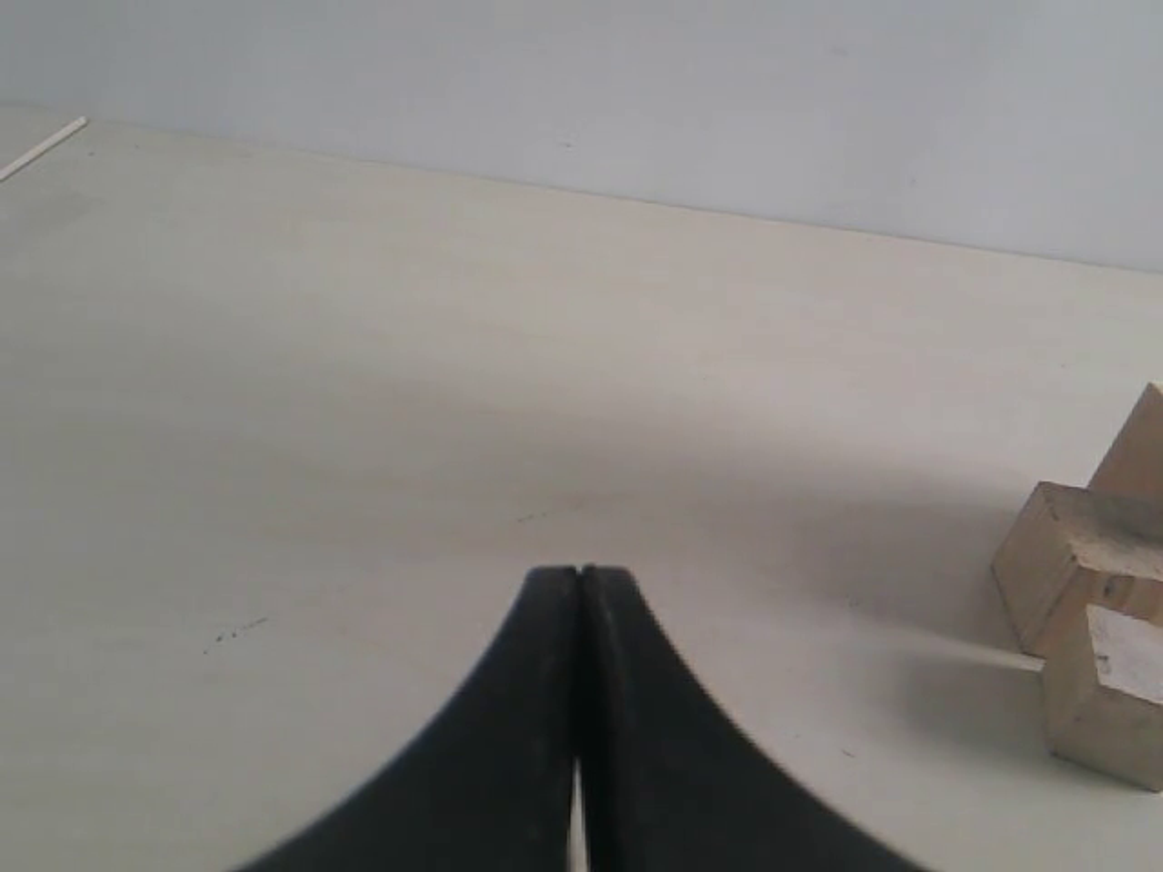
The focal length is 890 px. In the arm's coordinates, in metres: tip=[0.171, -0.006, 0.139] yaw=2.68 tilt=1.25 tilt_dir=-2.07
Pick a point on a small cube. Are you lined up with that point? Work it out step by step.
Small cube: at (1103, 667)
Going straight down, the gripper lands: below the image
Gap right in the image ≈ 0.190 m
Gap up in the image ≈ 0.103 m
Image right, in the arm's axes = (cos(yaw), sin(yaw)) = (cos(2.68), sin(2.68)) = (-0.895, 0.445)
Image up, in the arm's axes = (-sin(yaw), cos(yaw)) = (-0.445, -0.895)
Move = gap right × image right + gap up × image up = 0.190 × (-0.895, 0.445) + 0.103 × (-0.445, -0.895) = (-0.216, -0.008) m
Goal = tip + move = (0.171, -0.006) + (-0.216, -0.008) = (-0.045, -0.014) m
Distance to move = √((-0.216)² + (-0.008)²) = 0.216 m
Lined up (within 0.02 m)? 0.216 ≥ 0.02, so no
